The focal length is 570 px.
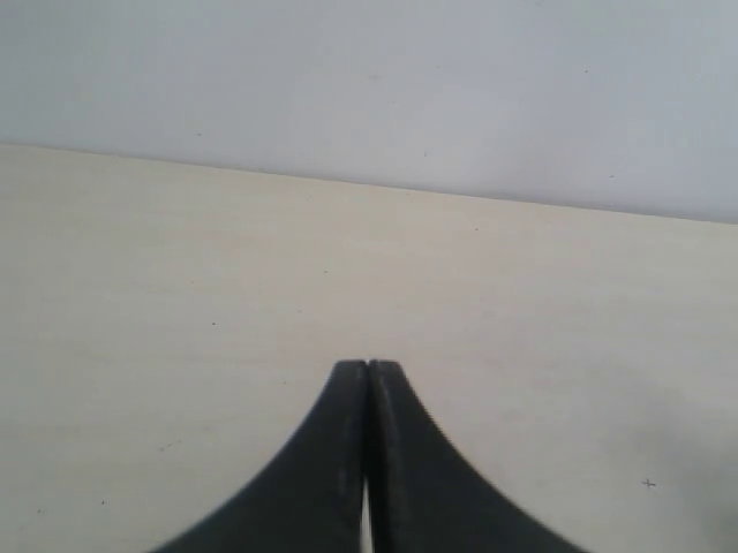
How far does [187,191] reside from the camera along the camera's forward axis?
0.57 meters

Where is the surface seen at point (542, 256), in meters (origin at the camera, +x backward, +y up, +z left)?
(-0.610, -0.006, -0.188)

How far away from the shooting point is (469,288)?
0.54 meters

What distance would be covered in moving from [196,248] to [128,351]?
0.13 m

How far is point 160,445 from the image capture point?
341 mm

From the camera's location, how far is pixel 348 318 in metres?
0.47

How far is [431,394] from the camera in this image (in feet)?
1.37

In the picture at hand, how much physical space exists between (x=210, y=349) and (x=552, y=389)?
0.868ft

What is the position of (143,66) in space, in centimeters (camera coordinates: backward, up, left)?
(-54.4, 17.6, 21.2)

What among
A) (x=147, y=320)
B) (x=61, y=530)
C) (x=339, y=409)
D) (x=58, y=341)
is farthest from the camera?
(x=147, y=320)

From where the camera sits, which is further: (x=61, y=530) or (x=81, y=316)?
(x=81, y=316)

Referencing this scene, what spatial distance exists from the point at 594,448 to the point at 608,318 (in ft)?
0.55

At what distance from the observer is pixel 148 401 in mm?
364

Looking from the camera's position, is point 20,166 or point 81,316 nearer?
point 81,316

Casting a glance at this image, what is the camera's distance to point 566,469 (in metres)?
0.39

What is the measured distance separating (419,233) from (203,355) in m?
0.27

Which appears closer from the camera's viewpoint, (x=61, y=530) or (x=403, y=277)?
(x=61, y=530)

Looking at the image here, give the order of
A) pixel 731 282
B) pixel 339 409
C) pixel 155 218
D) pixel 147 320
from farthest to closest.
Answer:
pixel 731 282 → pixel 155 218 → pixel 147 320 → pixel 339 409

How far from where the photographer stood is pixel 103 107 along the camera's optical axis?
22.22 inches

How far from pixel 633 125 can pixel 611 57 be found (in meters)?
0.10

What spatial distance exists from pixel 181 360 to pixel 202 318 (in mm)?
43

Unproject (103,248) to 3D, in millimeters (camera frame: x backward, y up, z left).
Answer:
(-475, 2, 219)

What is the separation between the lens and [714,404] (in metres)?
0.47
